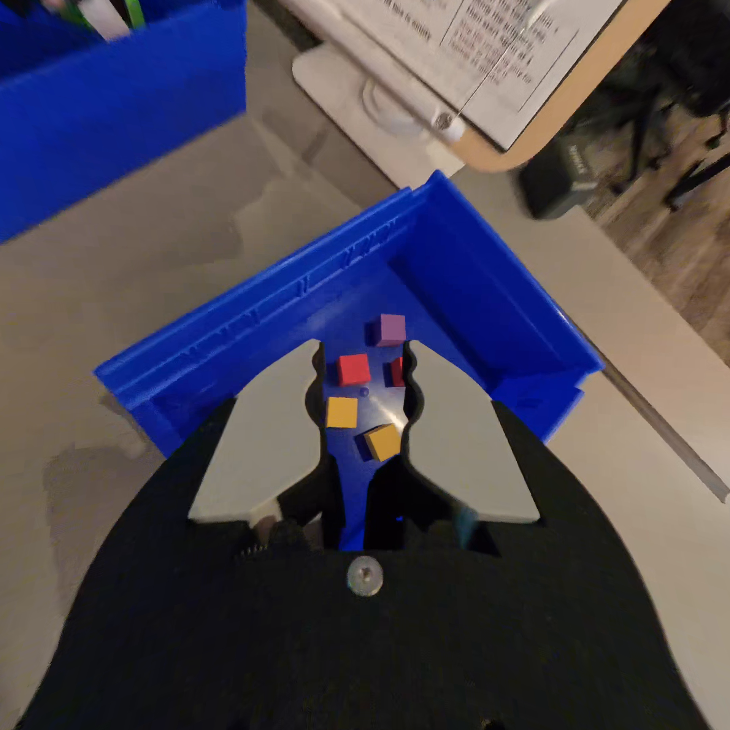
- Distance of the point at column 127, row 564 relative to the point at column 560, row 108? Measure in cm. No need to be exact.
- Just about 35 centimetres.
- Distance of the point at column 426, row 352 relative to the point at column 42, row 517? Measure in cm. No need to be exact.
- Just about 30 centimetres.
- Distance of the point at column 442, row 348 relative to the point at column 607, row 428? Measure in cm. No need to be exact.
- Just about 22 centimetres.
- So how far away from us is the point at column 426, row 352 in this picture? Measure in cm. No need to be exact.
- It's about 12 centimetres away.
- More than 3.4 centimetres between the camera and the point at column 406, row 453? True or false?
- True
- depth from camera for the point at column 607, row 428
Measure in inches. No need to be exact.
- The depth is 14 inches.
